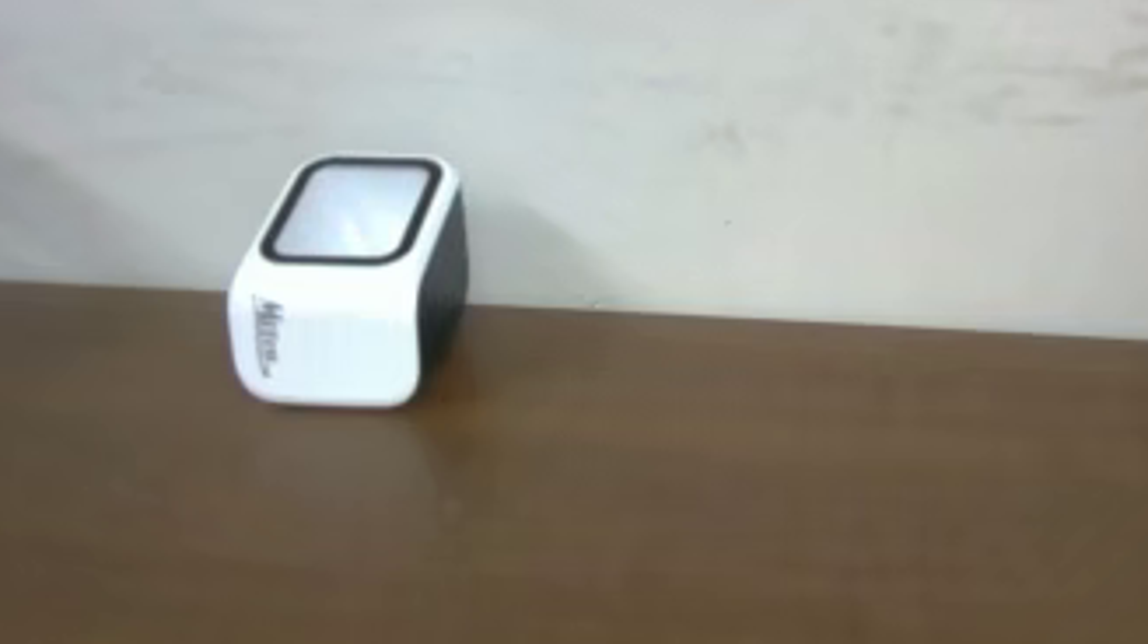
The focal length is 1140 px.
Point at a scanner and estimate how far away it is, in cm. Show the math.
Pixel: (351, 285)
Opposite edges: (232, 281), (467, 281)
Span in the image = 467 - 232 = 235 px
Real span ~ 11.4 cm
Depth = focal length * real span / span in the image = 1140 * 11.4 / 235 = 55.3 cm
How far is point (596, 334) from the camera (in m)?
0.62
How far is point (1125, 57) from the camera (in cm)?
55.5
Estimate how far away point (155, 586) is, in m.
0.41
